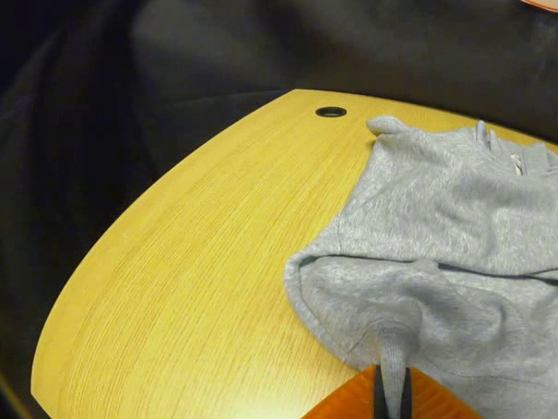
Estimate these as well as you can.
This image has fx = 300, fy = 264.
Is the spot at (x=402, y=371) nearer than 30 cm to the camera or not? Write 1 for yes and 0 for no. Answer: 1
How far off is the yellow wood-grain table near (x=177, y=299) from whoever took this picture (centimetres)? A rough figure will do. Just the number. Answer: 22
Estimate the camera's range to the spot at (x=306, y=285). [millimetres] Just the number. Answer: 198
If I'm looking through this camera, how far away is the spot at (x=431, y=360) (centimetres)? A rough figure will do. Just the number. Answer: 13
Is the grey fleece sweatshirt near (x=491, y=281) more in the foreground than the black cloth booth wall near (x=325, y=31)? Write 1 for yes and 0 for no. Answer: 1
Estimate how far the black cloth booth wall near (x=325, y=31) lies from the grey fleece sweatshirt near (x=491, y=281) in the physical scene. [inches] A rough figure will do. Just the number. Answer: 22
